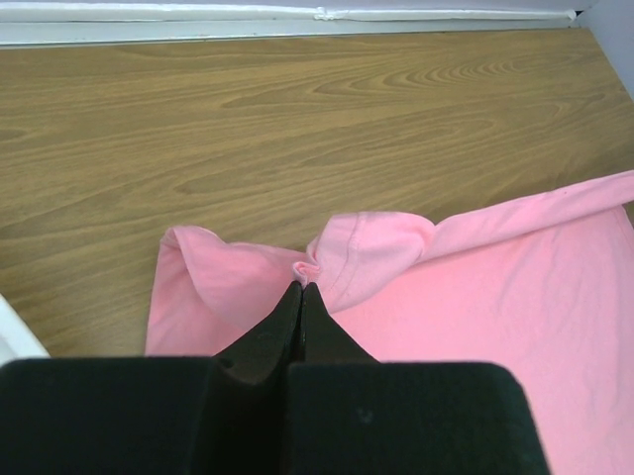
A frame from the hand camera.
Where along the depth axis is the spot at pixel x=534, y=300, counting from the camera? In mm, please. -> 414 mm
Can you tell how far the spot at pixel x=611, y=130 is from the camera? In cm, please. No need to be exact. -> 60 cm
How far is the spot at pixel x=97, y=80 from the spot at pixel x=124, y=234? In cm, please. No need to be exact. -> 13 cm
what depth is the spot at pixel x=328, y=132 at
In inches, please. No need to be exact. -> 15 in
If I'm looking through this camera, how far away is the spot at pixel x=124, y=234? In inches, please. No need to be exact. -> 11 in
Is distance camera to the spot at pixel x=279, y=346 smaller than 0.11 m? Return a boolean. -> True
